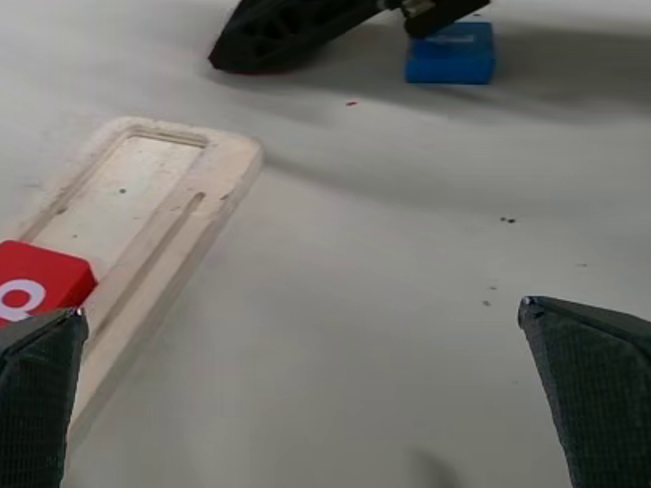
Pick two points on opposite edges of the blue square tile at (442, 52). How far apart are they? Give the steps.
Actual span ≈ 2.9 cm
Edges: (408, 52), (495, 52)
Span in the image = 495 - 408 = 87 px
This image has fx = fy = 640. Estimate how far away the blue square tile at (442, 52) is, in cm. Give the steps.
Distance = focal length × actual span / span in the image = 640 × 2.9 / 87 = 21.3 cm
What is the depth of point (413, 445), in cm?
12.9
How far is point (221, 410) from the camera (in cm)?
14.1
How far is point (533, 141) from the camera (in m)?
0.195
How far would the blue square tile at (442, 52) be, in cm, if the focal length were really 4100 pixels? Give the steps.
Distance = focal length × actual span / span in the image = 4100 × 2.9 / 87 = 136.7 cm
